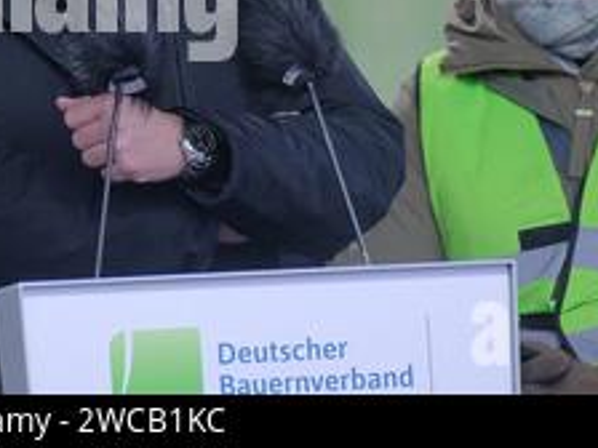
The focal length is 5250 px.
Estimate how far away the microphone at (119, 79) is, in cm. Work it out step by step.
Opposite edges: (99, 34), (99, 278)
Physical span parallel to the image plane ≈ 36.4 cm
Span in the image = 278 - 34 = 244 px
Depth = focal length × physical span / span in the image = 5250 × 36.4 / 244 = 783.2 cm
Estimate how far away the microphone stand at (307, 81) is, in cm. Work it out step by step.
Opposite edges: (287, 70), (371, 263)
Physical span parallel to the image plane ≈ 31.3 cm
Span in the image = √((371 - 287)² + (263 - 70)²) = 210 px
Depth = focal length × physical span / span in the image = 5250 × 31.3 / 210 = 782.5 cm
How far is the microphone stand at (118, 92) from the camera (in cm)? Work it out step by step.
Opposite edges: (141, 73), (93, 277)
Physical span parallel to the image plane ≈ 30.4 cm
Span in the image = √((141 - 93)² + (277 - 73)²) = 210 px
Depth = focal length × physical span / span in the image = 5250 × 30.4 / 210 = 760.0 cm
